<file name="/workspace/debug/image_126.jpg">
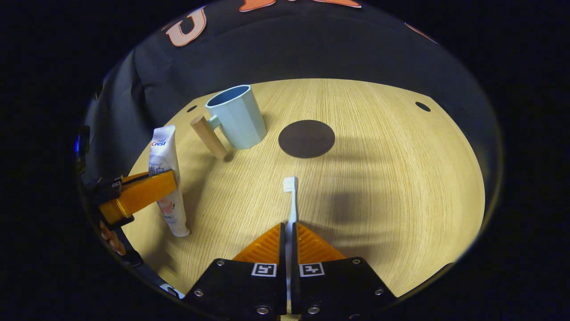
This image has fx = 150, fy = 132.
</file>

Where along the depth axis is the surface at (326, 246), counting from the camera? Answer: 9.3 cm
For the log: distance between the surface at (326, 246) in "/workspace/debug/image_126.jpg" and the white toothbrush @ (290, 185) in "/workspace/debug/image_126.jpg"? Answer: 9.0 cm
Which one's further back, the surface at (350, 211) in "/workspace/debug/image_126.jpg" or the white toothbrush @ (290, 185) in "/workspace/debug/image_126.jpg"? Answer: The white toothbrush @ (290, 185) in "/workspace/debug/image_126.jpg"
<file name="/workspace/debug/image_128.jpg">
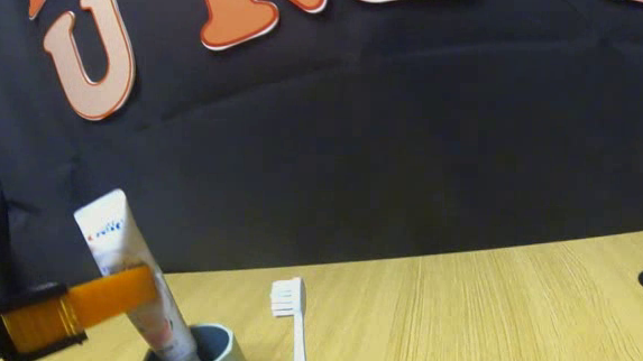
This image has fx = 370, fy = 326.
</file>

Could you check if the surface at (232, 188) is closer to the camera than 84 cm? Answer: Yes
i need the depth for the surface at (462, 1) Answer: 34.0 cm
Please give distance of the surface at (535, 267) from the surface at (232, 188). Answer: 44.1 cm
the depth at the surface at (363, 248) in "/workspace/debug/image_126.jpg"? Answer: 10.4 cm
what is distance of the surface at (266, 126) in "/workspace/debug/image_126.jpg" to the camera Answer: 24.7 cm
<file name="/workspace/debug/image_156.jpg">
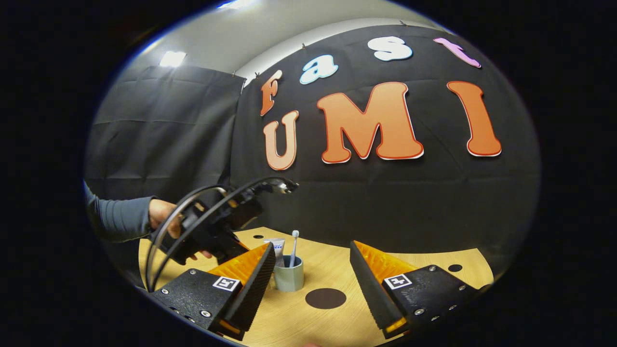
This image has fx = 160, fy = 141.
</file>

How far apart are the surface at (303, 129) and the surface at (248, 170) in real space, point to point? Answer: 53.4 cm
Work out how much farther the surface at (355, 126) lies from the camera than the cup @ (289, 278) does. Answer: 21.8 cm
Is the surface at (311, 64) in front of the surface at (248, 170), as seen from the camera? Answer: Yes
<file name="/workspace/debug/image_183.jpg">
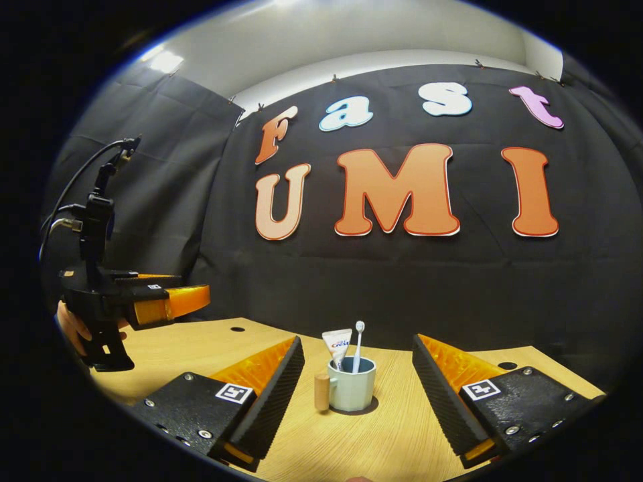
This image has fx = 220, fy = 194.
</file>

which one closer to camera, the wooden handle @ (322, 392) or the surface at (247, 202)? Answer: The wooden handle @ (322, 392)
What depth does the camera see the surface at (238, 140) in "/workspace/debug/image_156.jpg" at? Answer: 100.7 cm
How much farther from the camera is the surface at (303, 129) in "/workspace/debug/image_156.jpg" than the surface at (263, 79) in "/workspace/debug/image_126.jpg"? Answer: 22.7 cm
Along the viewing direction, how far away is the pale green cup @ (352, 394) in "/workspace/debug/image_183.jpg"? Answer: 23.3 cm
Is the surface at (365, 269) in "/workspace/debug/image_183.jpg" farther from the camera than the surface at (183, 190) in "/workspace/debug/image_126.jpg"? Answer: Yes
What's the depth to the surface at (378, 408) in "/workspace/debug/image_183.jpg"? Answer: 22.9 cm
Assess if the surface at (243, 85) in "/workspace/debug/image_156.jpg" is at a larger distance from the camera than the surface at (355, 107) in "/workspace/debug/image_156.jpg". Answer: Yes
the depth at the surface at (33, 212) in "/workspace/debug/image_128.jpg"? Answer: 72.3 cm
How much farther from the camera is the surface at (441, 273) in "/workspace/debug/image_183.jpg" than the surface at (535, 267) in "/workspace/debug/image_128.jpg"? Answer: 11.7 cm
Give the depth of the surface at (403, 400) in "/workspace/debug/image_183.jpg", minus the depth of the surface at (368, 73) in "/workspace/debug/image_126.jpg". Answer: -5.6 cm
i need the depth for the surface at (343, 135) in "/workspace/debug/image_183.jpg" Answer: 70.6 cm
